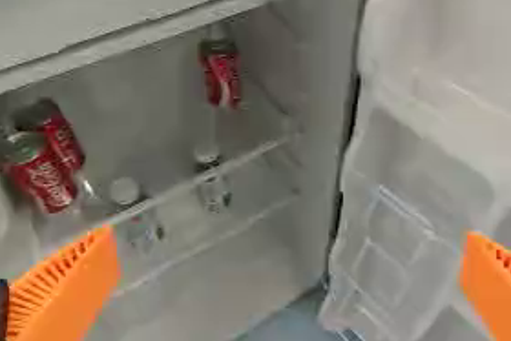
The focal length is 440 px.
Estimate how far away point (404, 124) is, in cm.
41.9
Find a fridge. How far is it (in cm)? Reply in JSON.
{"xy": [482, 48], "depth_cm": 35.4}
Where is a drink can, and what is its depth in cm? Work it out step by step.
Location: (31, 163)
Edges: (10, 134), (62, 208)
Size in the image = sqrt((62 - 10)^2 + (208 - 134)^2) = 90 px
Real size ≈ 11.2 cm
Distance = focal length * real size / size in the image = 440 * 11.2 / 90 = 54.8 cm
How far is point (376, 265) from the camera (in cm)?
55.4
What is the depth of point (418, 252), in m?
0.468
